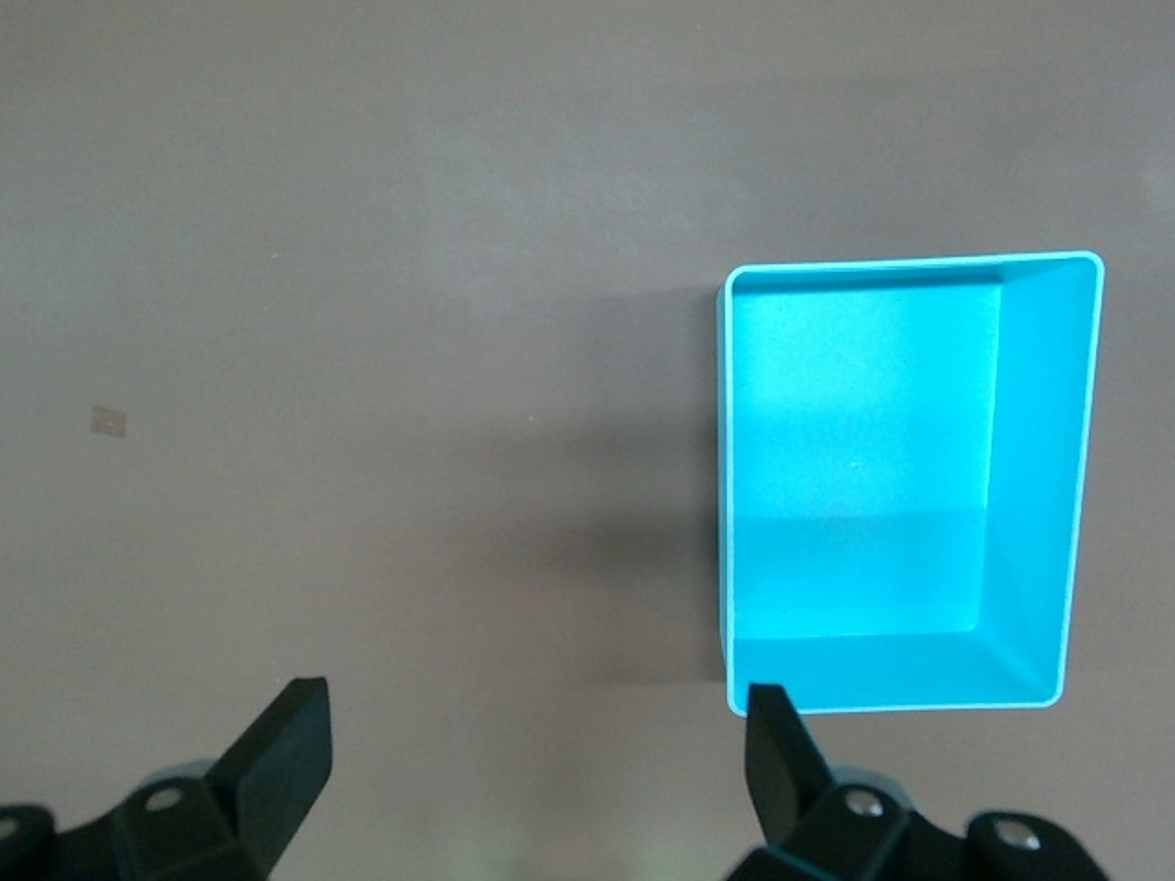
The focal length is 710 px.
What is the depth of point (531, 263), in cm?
55.2
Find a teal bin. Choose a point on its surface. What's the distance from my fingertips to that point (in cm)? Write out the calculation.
Where the fingertips would meet: at (545, 701), depth ~ 16.4 cm
Teal bin: at (904, 399), depth ~ 56.5 cm
Forward = object depth - fingertip depth = 56.5 - 16.4 = 40.1 cm
Right of the fingertips ~ 26.0 cm
Down from the fingertips ~ -9.5 cm
Total distance = sqrt(forward**2 + right**2 + down**2) = sqrt(40.1**2 + 26.0**2 + (-9.5)**2) = 48.7 cm
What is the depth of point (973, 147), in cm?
52.8
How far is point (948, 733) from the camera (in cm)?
62.2
